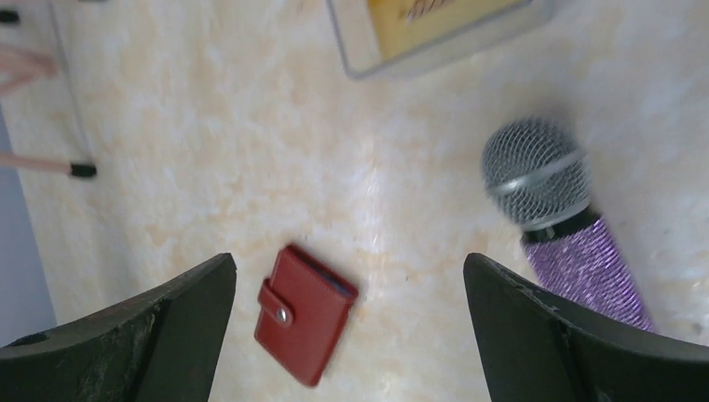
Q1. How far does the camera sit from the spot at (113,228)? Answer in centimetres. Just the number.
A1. 48.9

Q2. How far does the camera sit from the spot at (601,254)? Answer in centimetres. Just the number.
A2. 18.8

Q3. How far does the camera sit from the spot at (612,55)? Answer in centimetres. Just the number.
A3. 19.9

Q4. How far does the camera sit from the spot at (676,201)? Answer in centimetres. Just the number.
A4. 19.7

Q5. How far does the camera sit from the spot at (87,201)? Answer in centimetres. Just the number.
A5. 50.9

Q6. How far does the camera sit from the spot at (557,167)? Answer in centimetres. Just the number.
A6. 18.7

